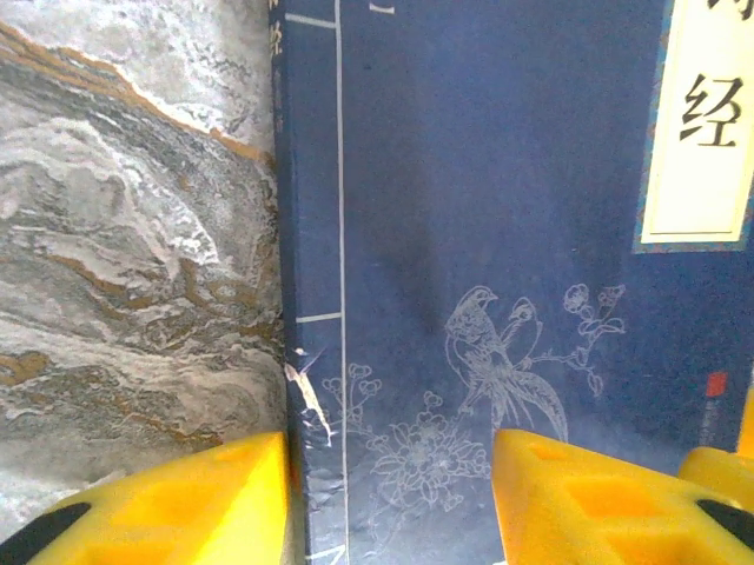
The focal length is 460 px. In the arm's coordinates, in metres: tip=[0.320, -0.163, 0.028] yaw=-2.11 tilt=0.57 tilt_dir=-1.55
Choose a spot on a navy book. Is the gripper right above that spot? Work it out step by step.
Navy book: at (514, 188)
Where the gripper would land: (383, 453)
Offset right in the picture ≈ 0.027 m
Offset up in the picture ≈ 0.052 m
Picture right, in the arm's axes = (cos(yaw), sin(yaw)) = (cos(-2.11), sin(-2.11)) = (-0.513, -0.858)
Picture up, in the arm's axes = (-sin(yaw), cos(yaw)) = (0.858, -0.513)
Move = offset right × picture right + offset up × picture up = 0.027 × (-0.513, -0.858) + 0.052 × (0.858, -0.513) = (0.031, -0.050) m
Goal = tip + move = (0.320, -0.163) + (0.031, -0.050) = (0.351, -0.213) m
Distance to move = √(0.031² + (-0.050)²) = 0.059 m
Lined up (within 0.02 m)? 0.059 ≥ 0.02, so no
